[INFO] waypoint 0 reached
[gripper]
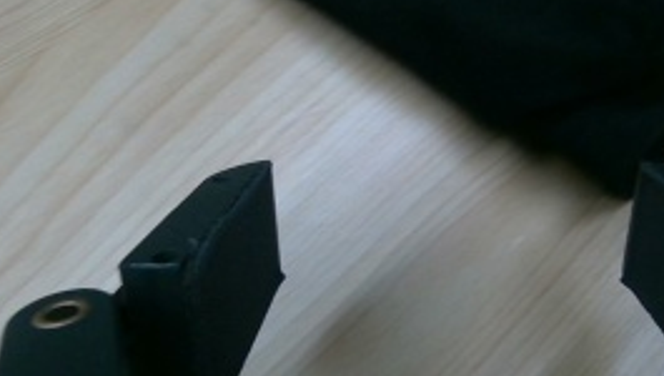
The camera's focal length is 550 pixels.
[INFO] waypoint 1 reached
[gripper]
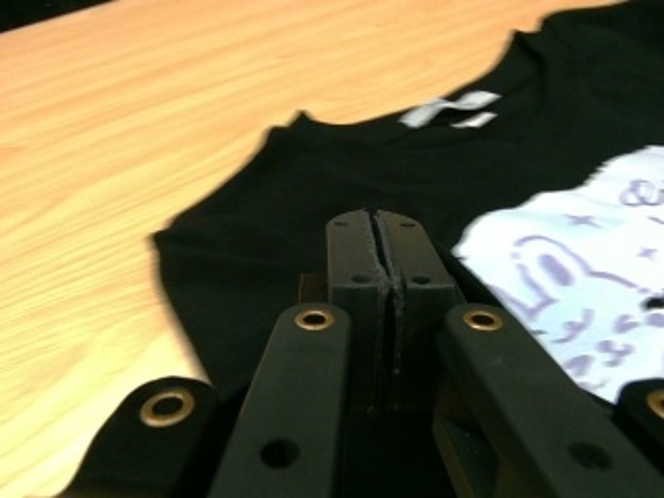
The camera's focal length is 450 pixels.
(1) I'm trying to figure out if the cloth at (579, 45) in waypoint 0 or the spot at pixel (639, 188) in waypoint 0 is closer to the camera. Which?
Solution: the spot at pixel (639, 188) in waypoint 0
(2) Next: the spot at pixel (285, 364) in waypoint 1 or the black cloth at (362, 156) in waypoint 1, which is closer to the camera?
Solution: the spot at pixel (285, 364) in waypoint 1
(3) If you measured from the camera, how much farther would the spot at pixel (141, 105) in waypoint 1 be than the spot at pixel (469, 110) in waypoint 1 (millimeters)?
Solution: 47mm
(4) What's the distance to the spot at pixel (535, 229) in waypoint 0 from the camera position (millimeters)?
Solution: 121mm
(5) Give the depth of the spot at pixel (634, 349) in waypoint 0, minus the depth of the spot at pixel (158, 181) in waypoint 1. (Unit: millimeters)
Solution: -139mm
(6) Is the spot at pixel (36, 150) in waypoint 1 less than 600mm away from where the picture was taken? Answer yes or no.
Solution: yes
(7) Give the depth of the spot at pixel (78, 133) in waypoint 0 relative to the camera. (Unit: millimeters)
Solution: 157mm
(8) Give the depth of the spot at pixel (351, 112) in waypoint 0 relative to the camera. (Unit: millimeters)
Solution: 144mm
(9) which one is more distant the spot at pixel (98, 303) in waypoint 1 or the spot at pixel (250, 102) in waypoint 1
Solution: the spot at pixel (250, 102) in waypoint 1
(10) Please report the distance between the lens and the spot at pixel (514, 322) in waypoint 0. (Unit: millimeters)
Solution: 113mm
